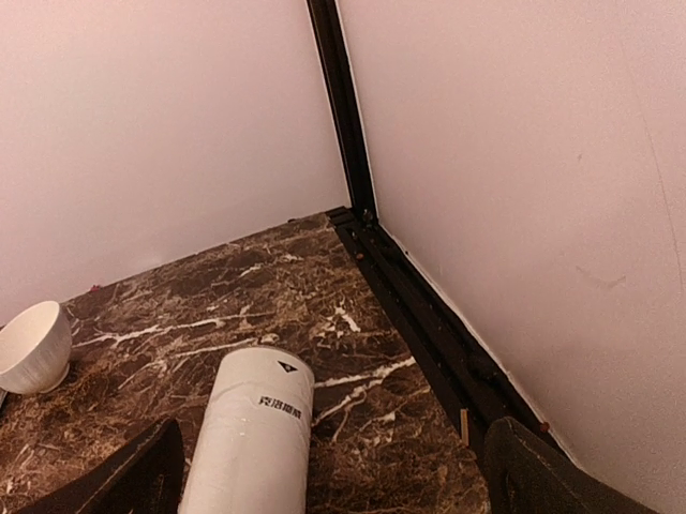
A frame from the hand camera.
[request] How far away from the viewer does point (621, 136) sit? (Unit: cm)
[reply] ~11.9 cm
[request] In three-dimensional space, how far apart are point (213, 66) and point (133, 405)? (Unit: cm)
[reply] ~40.5 cm
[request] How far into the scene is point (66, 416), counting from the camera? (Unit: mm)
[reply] ~271 mm
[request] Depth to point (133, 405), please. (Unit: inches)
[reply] ~10.9 in
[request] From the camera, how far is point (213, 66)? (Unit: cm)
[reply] ~41.7 cm
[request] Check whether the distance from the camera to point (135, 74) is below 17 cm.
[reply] No
